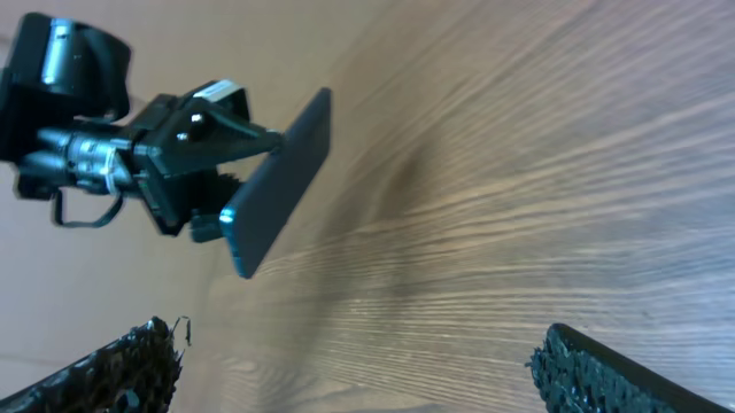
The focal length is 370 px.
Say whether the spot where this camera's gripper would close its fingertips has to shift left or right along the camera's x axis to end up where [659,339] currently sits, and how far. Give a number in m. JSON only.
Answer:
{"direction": "right", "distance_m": 0.139}

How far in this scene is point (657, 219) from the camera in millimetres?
191

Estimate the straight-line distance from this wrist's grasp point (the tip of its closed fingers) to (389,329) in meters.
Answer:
0.249

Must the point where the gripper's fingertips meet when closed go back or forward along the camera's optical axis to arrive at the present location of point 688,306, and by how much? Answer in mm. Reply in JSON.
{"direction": "forward", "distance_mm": 74}

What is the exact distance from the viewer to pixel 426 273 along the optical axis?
31.7cm

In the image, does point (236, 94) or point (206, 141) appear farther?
point (236, 94)

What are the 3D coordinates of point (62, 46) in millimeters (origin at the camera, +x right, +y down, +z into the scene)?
(-216, -114, 265)

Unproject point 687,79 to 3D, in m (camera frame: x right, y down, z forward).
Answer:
(0.176, -0.068, 0.201)

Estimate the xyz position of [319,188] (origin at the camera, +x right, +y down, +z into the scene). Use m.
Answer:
(-0.068, -0.024, 0.572)

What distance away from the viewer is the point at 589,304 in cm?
20.4

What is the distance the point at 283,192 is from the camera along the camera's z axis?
0.277m

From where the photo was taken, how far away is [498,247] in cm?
26.6

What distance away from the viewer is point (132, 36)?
0.741 meters

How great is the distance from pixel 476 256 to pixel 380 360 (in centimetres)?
12.9

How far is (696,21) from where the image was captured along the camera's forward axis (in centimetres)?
20.8

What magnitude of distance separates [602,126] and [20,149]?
0.401m

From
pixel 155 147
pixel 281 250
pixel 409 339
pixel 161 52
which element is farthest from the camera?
pixel 161 52

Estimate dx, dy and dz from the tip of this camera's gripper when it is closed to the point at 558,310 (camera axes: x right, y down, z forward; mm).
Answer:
(114, 27, 122)

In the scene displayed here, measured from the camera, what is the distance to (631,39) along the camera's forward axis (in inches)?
9.29

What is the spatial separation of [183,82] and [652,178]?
896 millimetres

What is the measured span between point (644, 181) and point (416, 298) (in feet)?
0.604

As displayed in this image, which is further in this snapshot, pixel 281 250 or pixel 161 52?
pixel 161 52

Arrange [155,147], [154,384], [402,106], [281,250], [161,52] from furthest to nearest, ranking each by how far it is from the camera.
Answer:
[161,52] → [281,250] → [402,106] → [155,147] → [154,384]

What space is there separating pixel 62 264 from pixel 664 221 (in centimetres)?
102.7

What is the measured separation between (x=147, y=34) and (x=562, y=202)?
816mm

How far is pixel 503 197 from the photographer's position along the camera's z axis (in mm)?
277

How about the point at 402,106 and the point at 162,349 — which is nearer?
the point at 162,349
